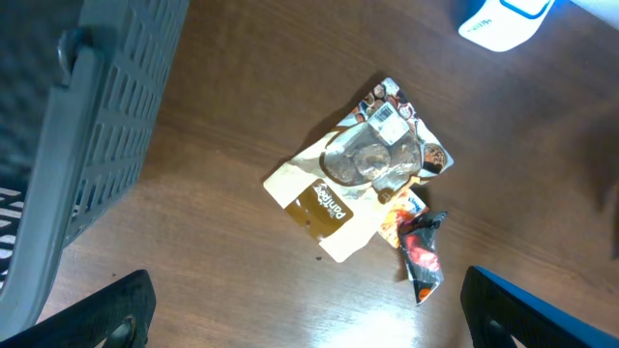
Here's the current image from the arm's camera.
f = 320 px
the snack packet at x=379, y=154 L/R: Right
